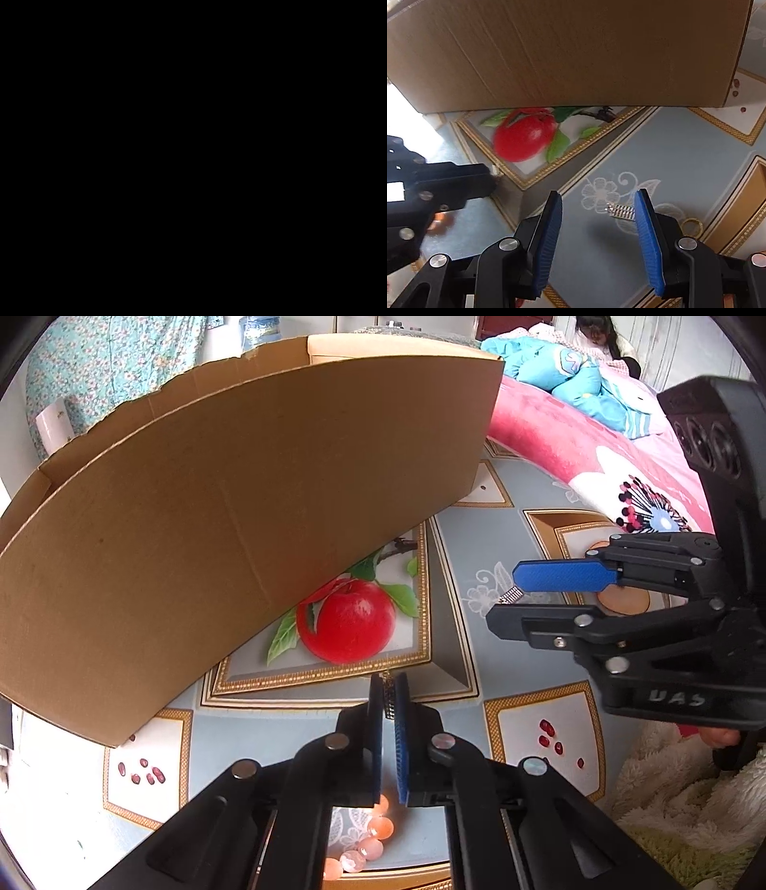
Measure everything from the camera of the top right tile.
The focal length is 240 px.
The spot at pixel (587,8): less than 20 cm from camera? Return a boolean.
true
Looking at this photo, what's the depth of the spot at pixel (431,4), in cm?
10.6 cm.
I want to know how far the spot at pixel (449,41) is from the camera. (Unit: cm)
13.3 cm from the camera.
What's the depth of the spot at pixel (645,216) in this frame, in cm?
Maybe 9.5 cm.
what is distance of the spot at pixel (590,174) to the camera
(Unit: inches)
The spot at pixel (590,174) sits about 5.8 in away.
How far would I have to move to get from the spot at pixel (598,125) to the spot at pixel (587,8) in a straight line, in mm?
Best guess: 79 mm.
